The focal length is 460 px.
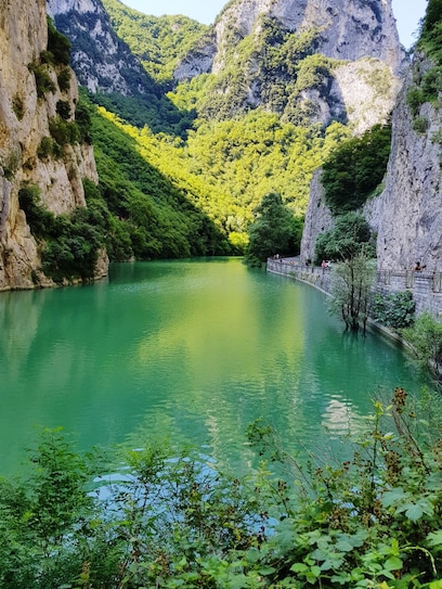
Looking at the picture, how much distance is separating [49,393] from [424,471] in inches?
371

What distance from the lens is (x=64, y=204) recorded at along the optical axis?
36.8 meters

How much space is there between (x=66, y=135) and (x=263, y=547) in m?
40.8

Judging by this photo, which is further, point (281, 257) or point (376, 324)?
point (281, 257)

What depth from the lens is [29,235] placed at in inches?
1213

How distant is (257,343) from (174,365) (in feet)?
13.0

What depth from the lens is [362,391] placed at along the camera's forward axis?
11232 millimetres

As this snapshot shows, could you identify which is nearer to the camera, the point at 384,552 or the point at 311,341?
the point at 384,552

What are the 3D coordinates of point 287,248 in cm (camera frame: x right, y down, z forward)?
(877, -599, 6019)

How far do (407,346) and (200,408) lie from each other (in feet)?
25.1

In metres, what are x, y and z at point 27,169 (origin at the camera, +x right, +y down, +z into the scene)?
(-13.69, -8.82, 32.40)

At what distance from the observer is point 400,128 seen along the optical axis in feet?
81.4

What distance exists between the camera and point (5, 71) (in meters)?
28.9

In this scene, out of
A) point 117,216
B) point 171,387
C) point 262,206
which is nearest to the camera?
point 171,387

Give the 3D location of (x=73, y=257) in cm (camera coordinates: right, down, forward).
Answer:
(-1063, -265, 3298)

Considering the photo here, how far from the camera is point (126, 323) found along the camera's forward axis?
1937 cm

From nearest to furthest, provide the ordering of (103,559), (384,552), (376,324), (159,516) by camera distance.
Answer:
(384,552)
(103,559)
(159,516)
(376,324)

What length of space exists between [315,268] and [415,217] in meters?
14.8

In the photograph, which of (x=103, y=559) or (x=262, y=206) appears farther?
(x=262, y=206)

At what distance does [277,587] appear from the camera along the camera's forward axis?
2.25m

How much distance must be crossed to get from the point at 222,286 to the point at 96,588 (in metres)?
30.7

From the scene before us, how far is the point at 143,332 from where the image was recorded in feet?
57.8

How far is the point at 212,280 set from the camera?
126 feet
